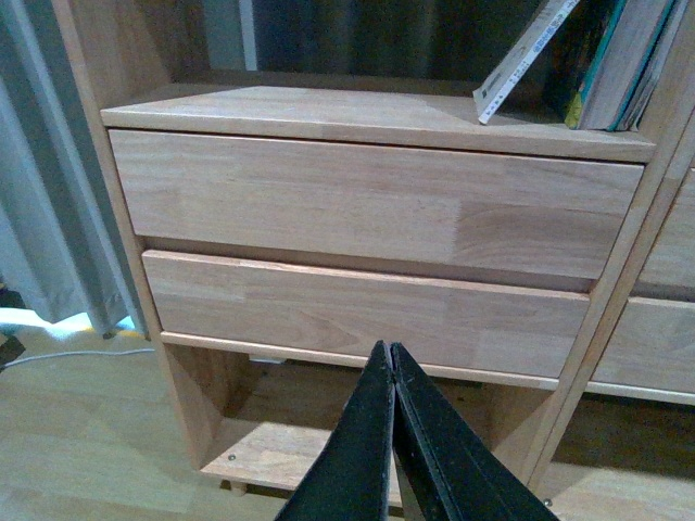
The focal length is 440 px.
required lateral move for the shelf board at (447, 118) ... right
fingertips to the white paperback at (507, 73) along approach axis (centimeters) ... 38.8
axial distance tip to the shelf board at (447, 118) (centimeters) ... 38.9
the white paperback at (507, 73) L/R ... right
